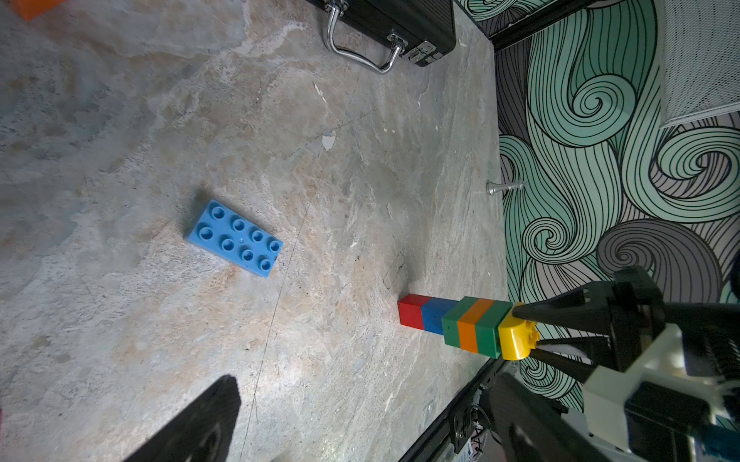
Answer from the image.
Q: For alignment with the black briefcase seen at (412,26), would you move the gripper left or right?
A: right
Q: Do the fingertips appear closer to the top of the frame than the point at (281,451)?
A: yes
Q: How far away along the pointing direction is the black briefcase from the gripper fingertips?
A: 13.0 in
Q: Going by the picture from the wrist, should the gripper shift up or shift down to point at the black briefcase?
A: up
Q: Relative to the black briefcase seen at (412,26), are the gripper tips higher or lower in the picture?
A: lower
